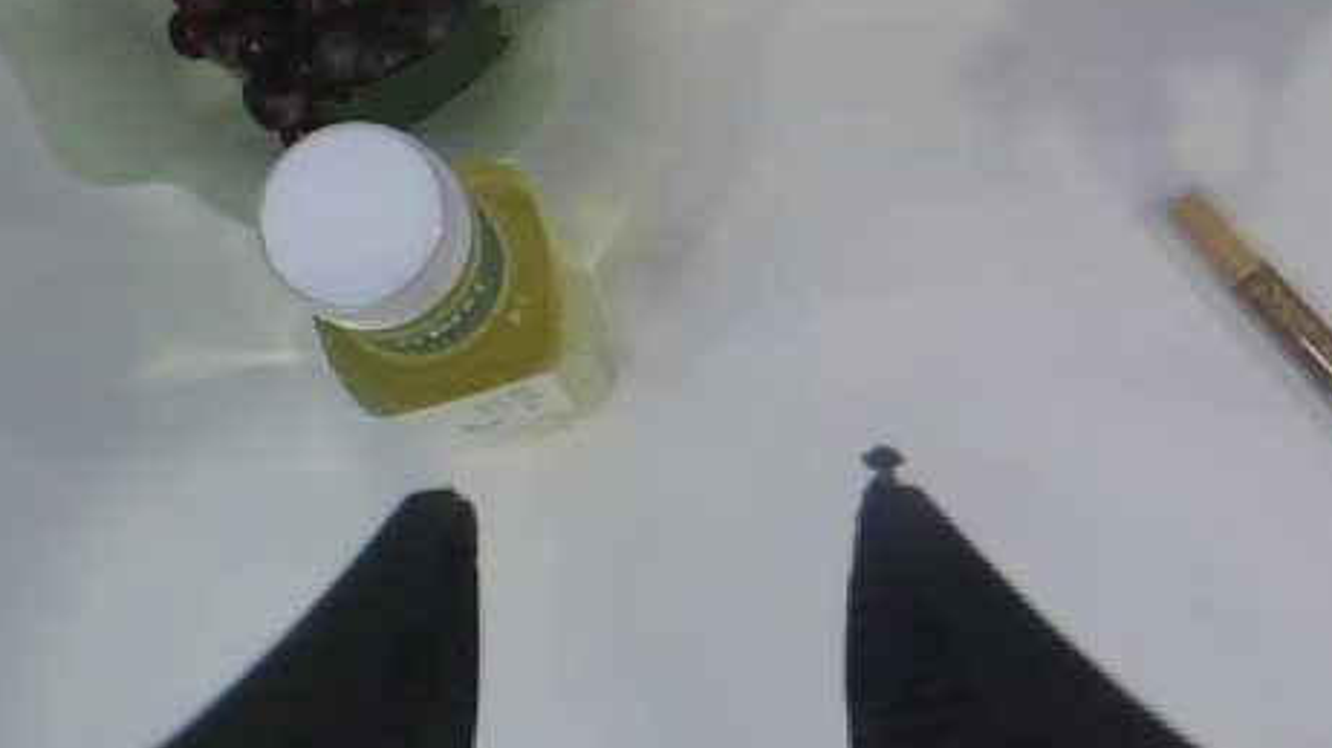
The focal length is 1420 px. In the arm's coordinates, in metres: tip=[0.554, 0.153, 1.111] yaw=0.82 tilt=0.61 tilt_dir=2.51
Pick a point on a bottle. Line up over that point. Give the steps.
Bottle: pixel (452, 322)
Where the gripper would land: (729, 567)
Offset right in the image ≈ -0.058 m
Offset up in the image ≈ 0.053 m
Image right, in the arm's axes = (cos(yaw), sin(yaw)) = (cos(0.82), sin(0.82)) = (0.682, 0.731)
Image up, in the arm's axes = (-sin(yaw), cos(yaw)) = (-0.731, 0.682)
Move = offset right × image right + offset up × image up = -0.058 × (0.682, 0.731) + 0.053 × (-0.731, 0.682) = (-0.078, -0.006) m
Goal = tip + move = (0.554, 0.153) + (-0.078, -0.006) = (0.476, 0.147) m
Distance to move = √((-0.078)² + (-0.006)²) = 0.078 m
Lined up already (within 0.02 m)? 0.078 ≥ 0.02, so no
